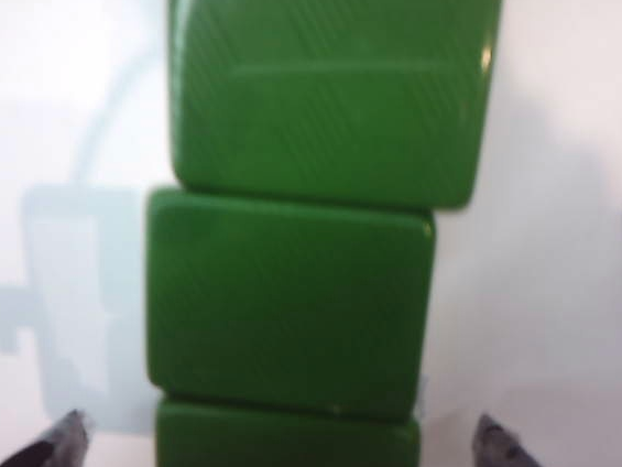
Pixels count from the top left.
**Question:** Depth to pixel 254,386, please.
**Answer:** 0.079 m

**Question:** At what distance from the camera does pixel 434,208 appear?
**Answer:** 0.070 m

**Question:** Depth of pixel 18,191 from the viewer?
**Answer:** 0.124 m

**Question:** How far away from the viewer does pixel 204,162 sit?
**Answer:** 0.071 m

**Question:** Which of pixel 209,150 and pixel 533,322 is at the greater distance from the camera?
**Answer:** Pixel 533,322

**Question:** For this image, determine the depth of pixel 467,420.
**Answer:** 0.124 m

**Question:** Distance of pixel 533,322 relative to pixel 467,420?
**Answer:** 0.030 m

**Question:** need distance pixel 204,162 to pixel 434,208
**Answer:** 0.033 m

